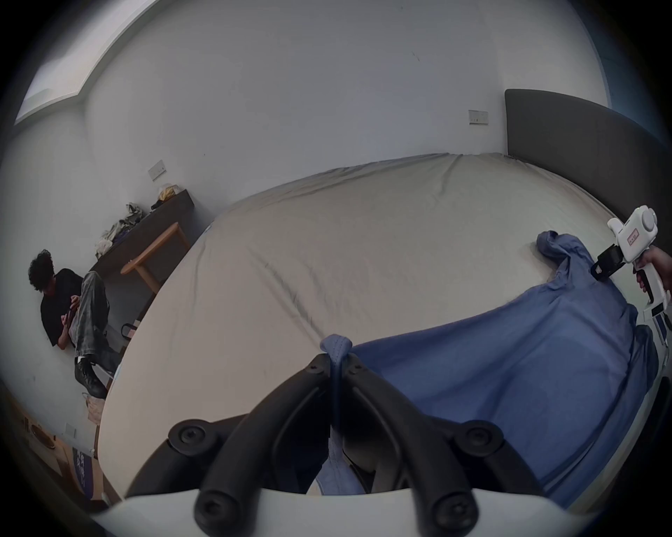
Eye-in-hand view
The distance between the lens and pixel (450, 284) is 12.2 inches.
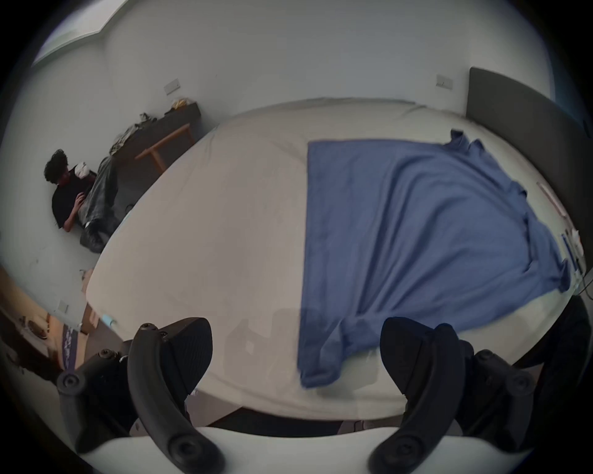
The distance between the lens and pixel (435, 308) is 5.8 inches.
